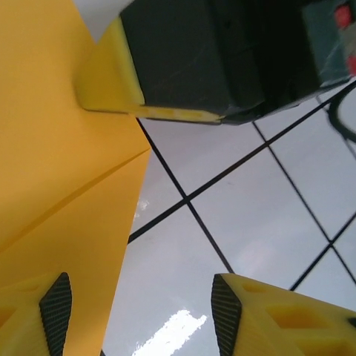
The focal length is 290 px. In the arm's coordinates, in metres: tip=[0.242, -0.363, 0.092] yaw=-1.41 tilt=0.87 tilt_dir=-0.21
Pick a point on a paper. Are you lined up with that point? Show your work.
Paper: pixel (13, 133)
Where the gripper would land if lowered vertically: (99, 284)
Gap right in the image ≈ -0.045 m
Gap up in the image ≈ 0.063 m
Image right, in the arm's axes = (cos(yaw), sin(yaw)) = (cos(-1.41), sin(-1.41)) = (0.160, -0.987)
Image up, in the arm's axes = (-sin(yaw), cos(yaw)) = (0.987, 0.160)
Move = gap right × image right + gap up × image up = -0.045 × (0.160, -0.987) + 0.063 × (0.987, 0.160) = (0.055, 0.054) m
Goal = tip + move = (0.242, -0.363) + (0.055, 0.054) = (0.297, -0.309) m
Distance to move = √(0.055² + 0.054²) = 0.077 m
Lined up (within 0.02 m)? 0.077 ≥ 0.02, so no
